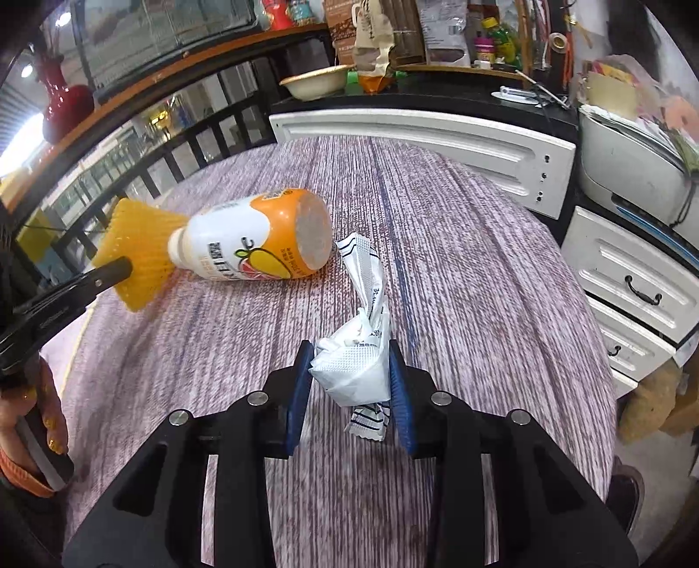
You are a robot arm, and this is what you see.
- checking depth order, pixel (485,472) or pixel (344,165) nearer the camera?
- Pixel (485,472), it seems.
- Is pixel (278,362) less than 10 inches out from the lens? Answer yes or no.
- Yes.
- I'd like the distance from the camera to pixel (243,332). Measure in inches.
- 6.9 inches or so.
